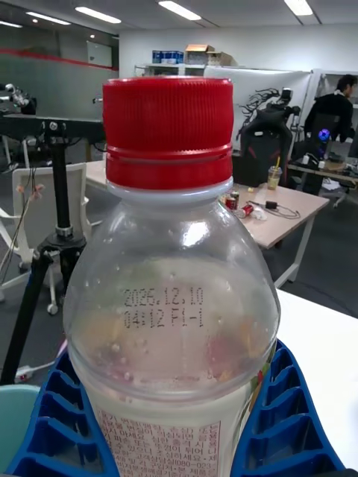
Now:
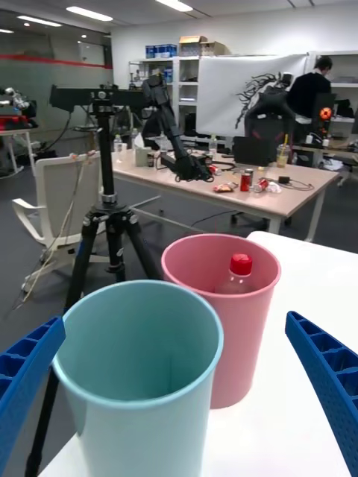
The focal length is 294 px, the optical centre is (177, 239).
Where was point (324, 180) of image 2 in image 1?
[313, 208]
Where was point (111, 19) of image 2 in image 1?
[120, 21]
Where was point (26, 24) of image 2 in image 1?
[35, 20]
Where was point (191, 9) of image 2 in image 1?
[200, 18]
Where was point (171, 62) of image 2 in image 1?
[176, 68]
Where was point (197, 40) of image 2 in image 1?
[204, 49]
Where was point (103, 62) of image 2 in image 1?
[110, 63]
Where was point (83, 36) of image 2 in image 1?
[92, 36]
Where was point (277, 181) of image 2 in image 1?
[264, 206]
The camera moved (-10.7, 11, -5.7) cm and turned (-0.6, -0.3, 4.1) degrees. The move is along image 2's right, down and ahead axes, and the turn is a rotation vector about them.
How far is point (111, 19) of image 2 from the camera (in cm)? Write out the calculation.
In image 1: (120, 21)
Lens distortion: too large to triangulate
Estimated depth ~ 658.8 cm
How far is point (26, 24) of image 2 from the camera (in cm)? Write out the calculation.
In image 1: (35, 20)
Lens distortion: small
Without the rotation = (35, 20) rotated by (0.6, 0.3, -4.1) degrees = (20, 27)
Shift in x = 20 - 26 = -6 px, too small to triangulate
Estimated depth ~ 614.5 cm
